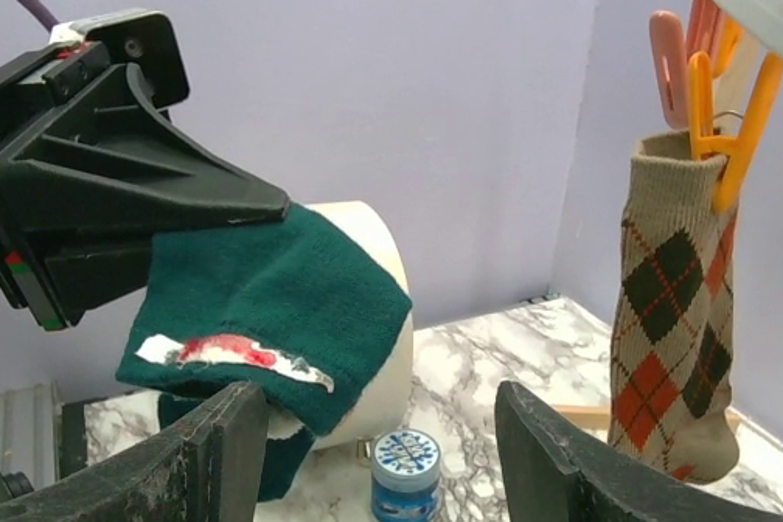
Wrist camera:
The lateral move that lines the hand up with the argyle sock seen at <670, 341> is 121 mm to the right.
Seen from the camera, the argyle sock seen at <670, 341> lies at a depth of 259 mm.
